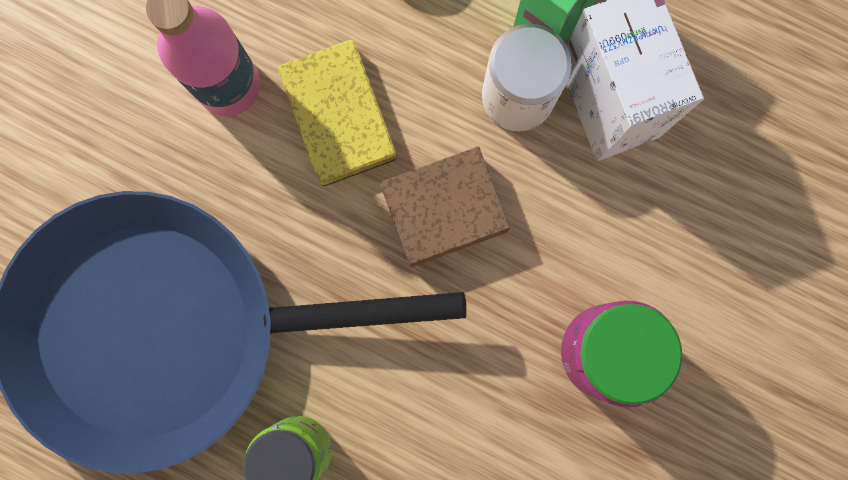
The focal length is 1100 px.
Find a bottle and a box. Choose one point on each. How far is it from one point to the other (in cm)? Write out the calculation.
Bottle: at (204, 56), depth ~ 83.3 cm
Box: at (444, 206), depth ~ 94.4 cm
Gap across the image ~ 21.5 cm
Depth gap = 94.4 - 83.3 = 11.1 cm
Straight-line distance = sqrt(gap across the image**2 + depth gap**2) = sqrt(21.5**2 + 11.1**2) = 24.2 cm
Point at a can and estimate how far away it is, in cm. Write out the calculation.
Position in the image: (525, 76)
Opposite edges: (489, 59), (559, 95)
Apparent size = sqrt((559 - 489)**2 + (95 - 59)**2) = 79 px
Real size ~ 6.3 cm
Distance from the camera = focal length * real size / apparent size = 1100 * 6.3 / 79 = 87.7 cm
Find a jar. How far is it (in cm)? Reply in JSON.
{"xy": [289, 451], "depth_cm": 84.1}
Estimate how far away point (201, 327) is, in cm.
97.3
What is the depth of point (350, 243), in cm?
98.3
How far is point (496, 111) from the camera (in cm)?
94.4
